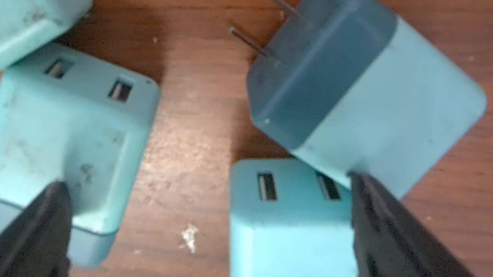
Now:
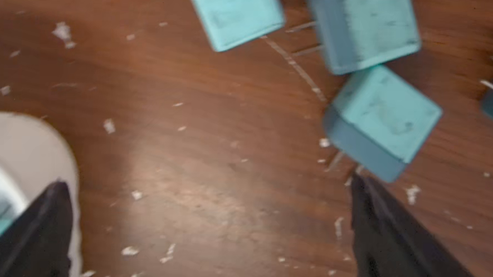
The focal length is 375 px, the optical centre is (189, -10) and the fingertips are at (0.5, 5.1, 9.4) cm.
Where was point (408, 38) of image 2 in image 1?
[29, 10]
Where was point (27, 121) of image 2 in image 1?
out of view
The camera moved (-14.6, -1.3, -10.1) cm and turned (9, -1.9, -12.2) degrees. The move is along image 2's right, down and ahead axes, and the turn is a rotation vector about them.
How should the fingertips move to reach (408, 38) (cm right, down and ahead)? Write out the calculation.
Same point in image 1: (29, 10)
Lens distortion: small
With the camera's turn undone = (29, 10) rotated by (-9, 1.9, 12.2) degrees = (35, 36)
Parallax in x = 35 − 408 = -373 px
Pixels from centre = 35 − 189 = -154 px
Depth = (focal length × move right − pixels from centre × move ahead) ÷ parallax = (375 × (-14.6) − (-154) × (-10.1)) ÷ (-373) = (-5475 − 1555.4) ÷ (-373) = -7030.4 ÷ (-373) = 18.8 cm
Right of the camera = (x − centre x) × depth ÷ focal length = (408 − 189) × 18.8 ÷ 375 = 11.0 cm
Down from the camera = (y − centre y) × depth ÷ focal length = (38 − (-10)) × 18.8 ÷ 375 = 2.4 cm
Offset = (right, down, depth) − fingertips = (11.0, 2.4, 18.8) − (0.5, 5.1, 9.4) = (10.5, -2.7, 9.4) cm
Between the fingers? no
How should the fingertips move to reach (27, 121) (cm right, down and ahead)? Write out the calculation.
Same point in image 1: out of view, so can't triangulate
Depth by eye ≈ 23.2 cm
Right of the camera ≈ -10.1 cm
Down from the camera ≈ 7.6 cm
Offset = (right, down, depth) − fingertips = (-10.1, 7.6, 23.2) − (0.5, 5.1, 9.4) = (-10.6, 2.5, 13.8) cm
Between the fingers? no
